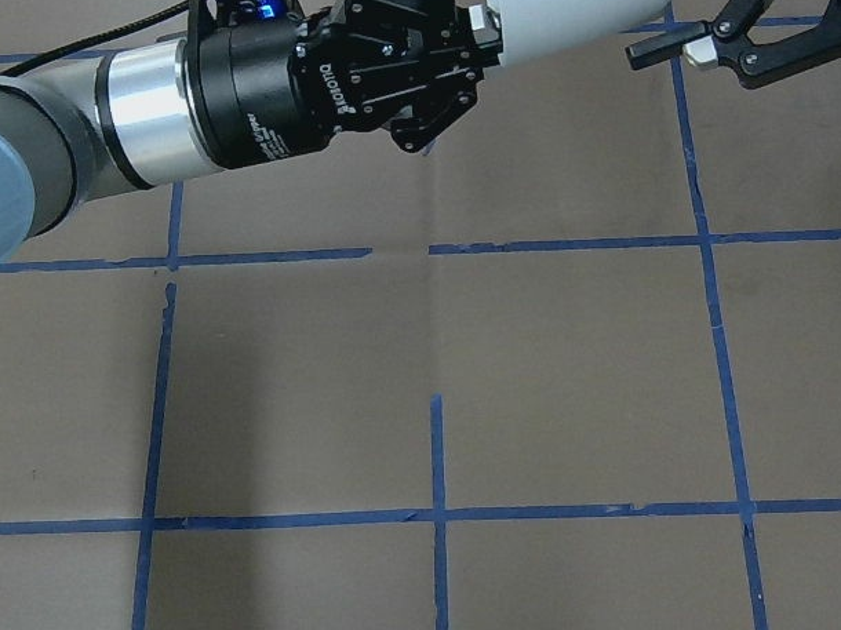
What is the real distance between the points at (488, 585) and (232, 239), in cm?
38.6
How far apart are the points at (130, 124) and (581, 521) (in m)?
0.485
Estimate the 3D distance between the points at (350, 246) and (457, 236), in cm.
9.9
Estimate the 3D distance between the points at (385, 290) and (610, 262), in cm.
20.4
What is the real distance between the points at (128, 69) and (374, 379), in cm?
40.7
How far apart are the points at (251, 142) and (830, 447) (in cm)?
56.0
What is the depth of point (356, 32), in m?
0.482
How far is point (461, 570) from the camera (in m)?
0.769
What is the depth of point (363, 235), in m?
0.898
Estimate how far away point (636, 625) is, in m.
0.742
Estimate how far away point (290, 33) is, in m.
0.487
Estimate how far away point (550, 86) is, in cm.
95.1
